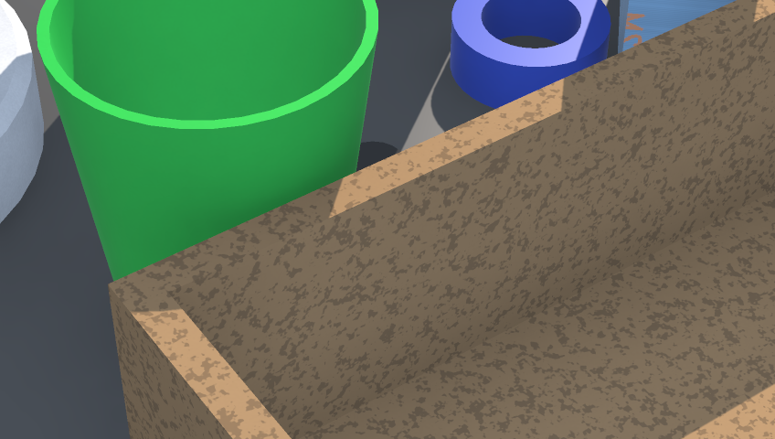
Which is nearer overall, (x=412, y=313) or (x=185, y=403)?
(x=185, y=403)

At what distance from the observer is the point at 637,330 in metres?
0.472

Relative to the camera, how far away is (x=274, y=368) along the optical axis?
419 mm

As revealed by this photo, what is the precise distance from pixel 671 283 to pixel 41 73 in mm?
215

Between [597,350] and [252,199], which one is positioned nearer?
[252,199]

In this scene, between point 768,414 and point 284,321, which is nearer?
point 284,321

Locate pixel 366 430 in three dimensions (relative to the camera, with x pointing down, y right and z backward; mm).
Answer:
(55, -5, -445)

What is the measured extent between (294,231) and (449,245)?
5.3 cm

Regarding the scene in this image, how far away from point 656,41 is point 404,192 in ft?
0.284

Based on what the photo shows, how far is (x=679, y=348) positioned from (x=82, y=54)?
0.581 feet

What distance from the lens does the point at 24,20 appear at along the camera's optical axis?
57.8cm

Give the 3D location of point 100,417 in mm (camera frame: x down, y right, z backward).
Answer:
(52, -75, -451)

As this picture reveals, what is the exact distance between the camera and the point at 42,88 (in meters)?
0.552

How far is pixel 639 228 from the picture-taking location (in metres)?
0.481

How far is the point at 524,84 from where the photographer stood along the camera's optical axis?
21.10 inches

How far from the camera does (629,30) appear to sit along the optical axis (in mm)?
522

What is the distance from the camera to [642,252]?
1.608 feet
